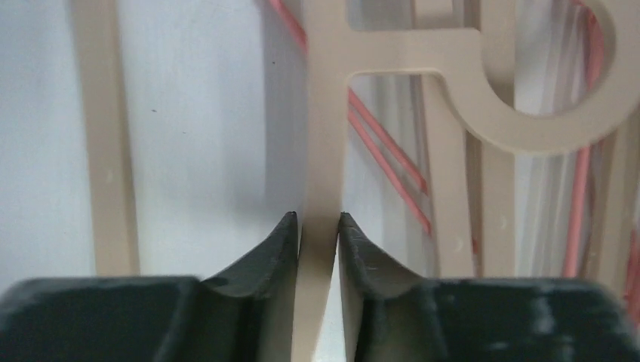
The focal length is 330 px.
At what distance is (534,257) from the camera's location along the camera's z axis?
0.543 ft

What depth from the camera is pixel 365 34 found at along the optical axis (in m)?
0.127

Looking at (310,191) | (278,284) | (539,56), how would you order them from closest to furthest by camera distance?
1. (278,284)
2. (310,191)
3. (539,56)

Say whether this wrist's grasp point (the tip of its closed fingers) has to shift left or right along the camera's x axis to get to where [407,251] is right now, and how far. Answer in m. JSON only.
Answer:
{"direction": "right", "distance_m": 0.045}

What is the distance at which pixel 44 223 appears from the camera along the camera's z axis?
0.491 ft

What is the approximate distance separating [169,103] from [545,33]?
7.18 inches

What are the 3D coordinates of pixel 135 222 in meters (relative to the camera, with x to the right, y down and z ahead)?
(-0.088, 0.019, 0.152)

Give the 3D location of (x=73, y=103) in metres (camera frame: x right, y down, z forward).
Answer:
(-0.112, -0.036, 0.146)

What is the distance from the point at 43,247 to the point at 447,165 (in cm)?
18.8

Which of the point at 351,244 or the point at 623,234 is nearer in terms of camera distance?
the point at 351,244

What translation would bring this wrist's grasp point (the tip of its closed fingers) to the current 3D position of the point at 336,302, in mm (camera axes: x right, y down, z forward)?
(9, 42, 11)

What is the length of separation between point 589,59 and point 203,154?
0.630 feet

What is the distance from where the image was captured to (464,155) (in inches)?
5.43

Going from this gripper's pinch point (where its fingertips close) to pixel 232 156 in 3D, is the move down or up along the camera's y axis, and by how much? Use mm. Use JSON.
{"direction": "up", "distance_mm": 30}

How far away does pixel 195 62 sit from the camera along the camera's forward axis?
0.148 m

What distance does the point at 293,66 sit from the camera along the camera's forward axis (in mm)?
150

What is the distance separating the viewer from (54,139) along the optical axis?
146 millimetres

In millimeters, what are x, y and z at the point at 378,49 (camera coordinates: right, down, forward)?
(22, -52, 127)

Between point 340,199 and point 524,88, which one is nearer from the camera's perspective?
point 340,199

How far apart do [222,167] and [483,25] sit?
12.8 centimetres

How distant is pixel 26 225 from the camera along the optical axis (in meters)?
0.149

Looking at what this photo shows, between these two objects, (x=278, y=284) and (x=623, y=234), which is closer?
(x=278, y=284)

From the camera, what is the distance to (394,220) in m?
0.160

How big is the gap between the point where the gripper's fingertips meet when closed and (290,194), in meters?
0.019

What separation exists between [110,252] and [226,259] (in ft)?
0.178

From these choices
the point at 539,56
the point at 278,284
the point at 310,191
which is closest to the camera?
the point at 278,284

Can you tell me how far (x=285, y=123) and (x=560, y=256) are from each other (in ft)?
0.510
